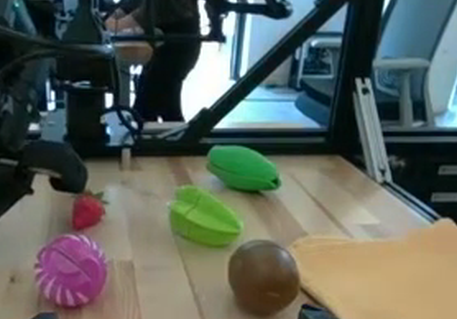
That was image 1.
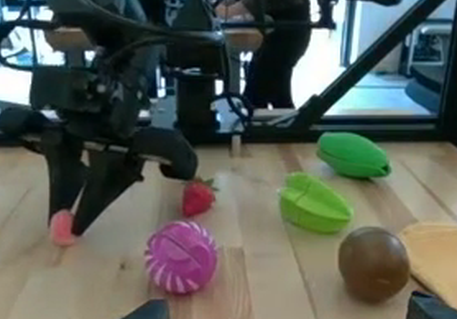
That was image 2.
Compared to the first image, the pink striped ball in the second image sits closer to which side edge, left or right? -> right
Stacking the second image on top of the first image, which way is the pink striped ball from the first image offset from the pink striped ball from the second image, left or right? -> left
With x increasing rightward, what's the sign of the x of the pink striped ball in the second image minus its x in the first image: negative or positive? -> positive
